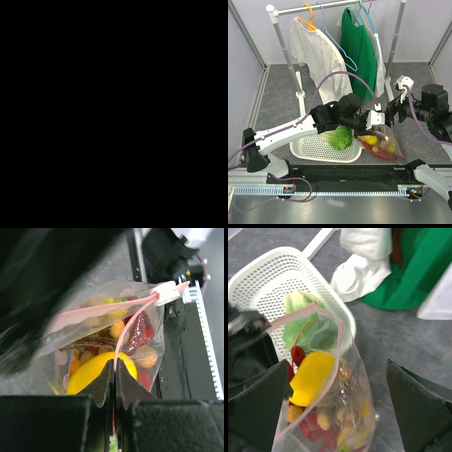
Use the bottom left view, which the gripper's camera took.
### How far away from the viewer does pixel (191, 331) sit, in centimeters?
39.4 centimeters

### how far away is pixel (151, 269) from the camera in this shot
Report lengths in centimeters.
38.5 centimeters

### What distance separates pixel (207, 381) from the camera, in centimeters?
37.4 centimeters

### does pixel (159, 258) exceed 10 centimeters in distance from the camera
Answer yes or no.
Yes

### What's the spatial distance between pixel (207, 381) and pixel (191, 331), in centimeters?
11.0 centimeters

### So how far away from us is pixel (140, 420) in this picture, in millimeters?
32 millimeters

